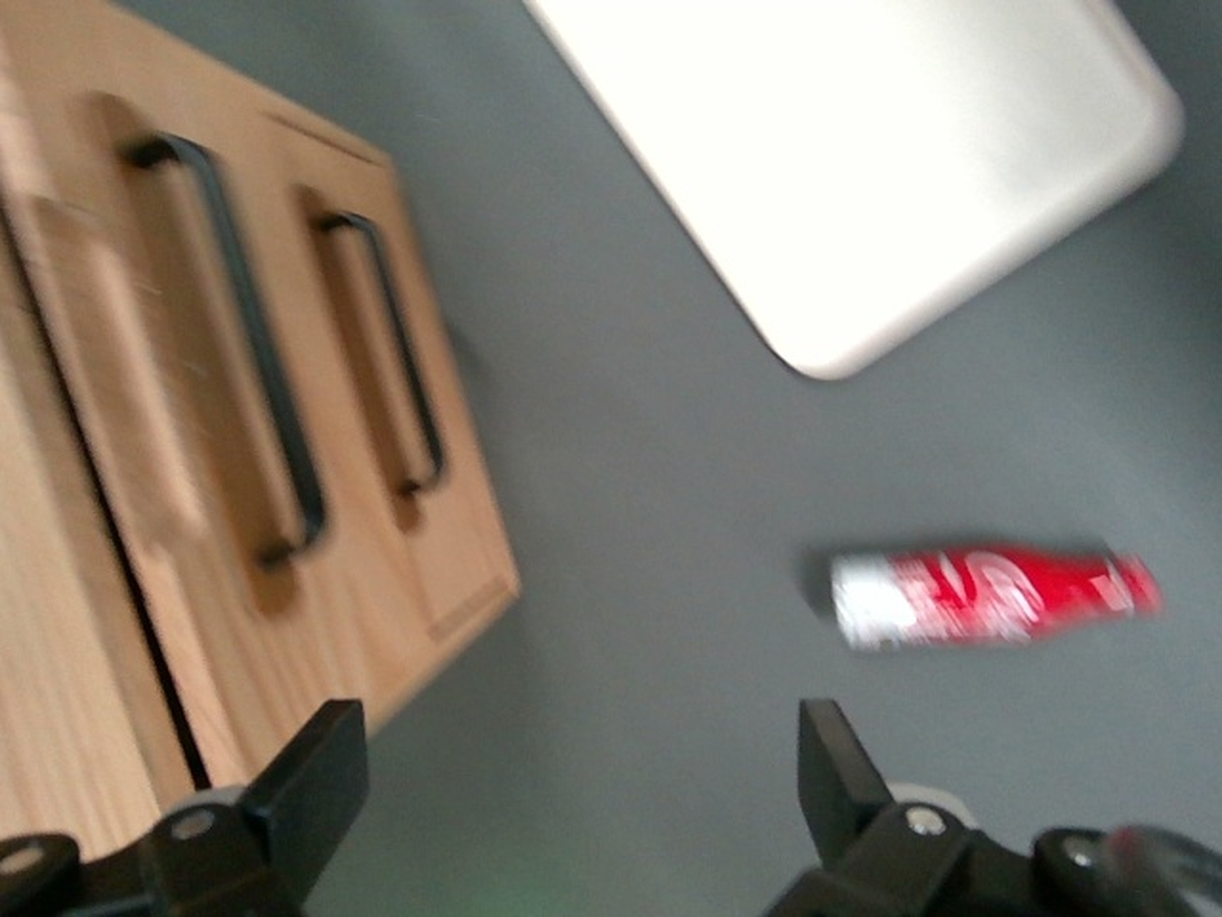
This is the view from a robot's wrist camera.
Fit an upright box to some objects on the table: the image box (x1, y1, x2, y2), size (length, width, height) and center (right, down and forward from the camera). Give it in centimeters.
red soda bottle: [831, 546, 1161, 650]; [20.8, 7.0, 3.7]; [25.7, 9.2, 48.6] cm

